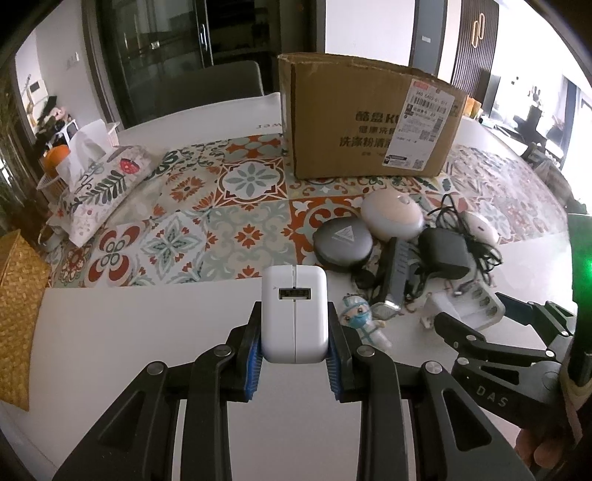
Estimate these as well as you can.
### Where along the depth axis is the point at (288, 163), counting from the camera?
31.5 centimeters

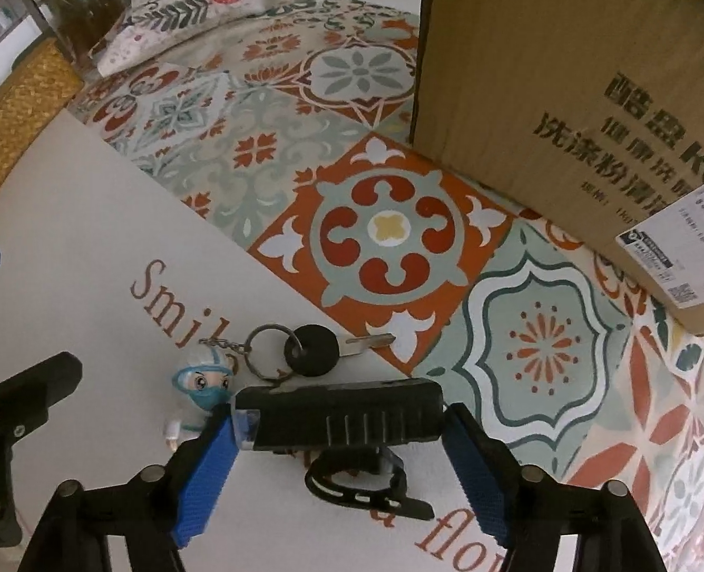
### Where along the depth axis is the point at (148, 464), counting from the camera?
11.7 centimeters

